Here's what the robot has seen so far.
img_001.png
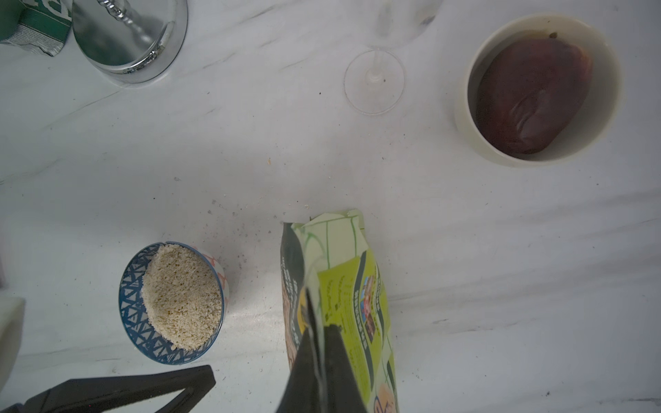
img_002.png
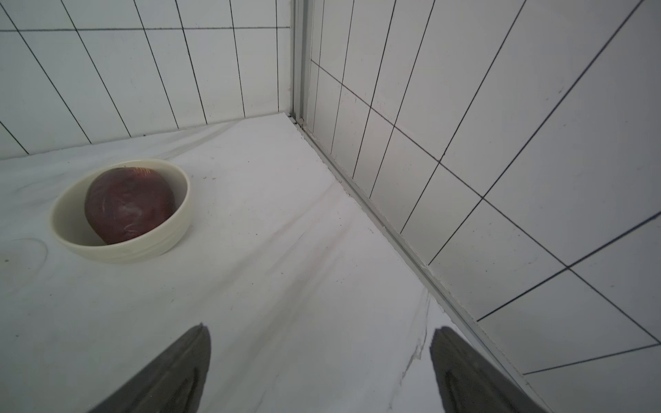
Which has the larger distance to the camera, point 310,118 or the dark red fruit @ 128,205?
point 310,118
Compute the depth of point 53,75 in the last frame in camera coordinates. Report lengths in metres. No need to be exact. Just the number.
0.32
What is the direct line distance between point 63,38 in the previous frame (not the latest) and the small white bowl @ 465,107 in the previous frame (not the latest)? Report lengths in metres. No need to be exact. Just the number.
0.50
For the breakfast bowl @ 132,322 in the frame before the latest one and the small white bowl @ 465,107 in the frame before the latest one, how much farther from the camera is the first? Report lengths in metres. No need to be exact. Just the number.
0.05
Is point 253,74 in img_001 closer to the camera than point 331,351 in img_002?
Nope.
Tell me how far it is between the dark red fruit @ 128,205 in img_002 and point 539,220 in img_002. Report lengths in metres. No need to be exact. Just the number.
0.39
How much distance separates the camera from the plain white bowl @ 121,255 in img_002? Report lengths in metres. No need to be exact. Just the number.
0.20
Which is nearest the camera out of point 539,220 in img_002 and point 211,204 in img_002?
point 539,220 in img_002
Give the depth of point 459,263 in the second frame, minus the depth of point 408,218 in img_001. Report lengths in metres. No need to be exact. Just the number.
0.04
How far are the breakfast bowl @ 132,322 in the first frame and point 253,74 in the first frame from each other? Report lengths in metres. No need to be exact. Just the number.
0.29
